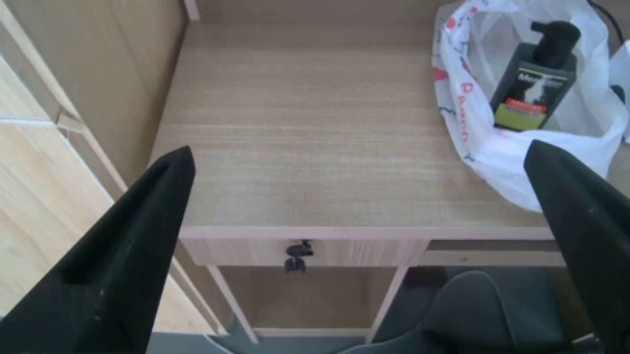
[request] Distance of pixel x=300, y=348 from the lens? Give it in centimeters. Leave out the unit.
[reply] 100.8
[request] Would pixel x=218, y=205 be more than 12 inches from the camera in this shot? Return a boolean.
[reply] True
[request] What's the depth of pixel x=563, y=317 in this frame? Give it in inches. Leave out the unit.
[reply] 40.8
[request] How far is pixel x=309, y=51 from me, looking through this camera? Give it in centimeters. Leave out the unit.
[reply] 56.4
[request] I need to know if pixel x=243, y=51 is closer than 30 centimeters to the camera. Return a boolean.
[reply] False
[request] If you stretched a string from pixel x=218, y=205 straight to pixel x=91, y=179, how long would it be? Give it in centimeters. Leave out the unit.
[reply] 12.7
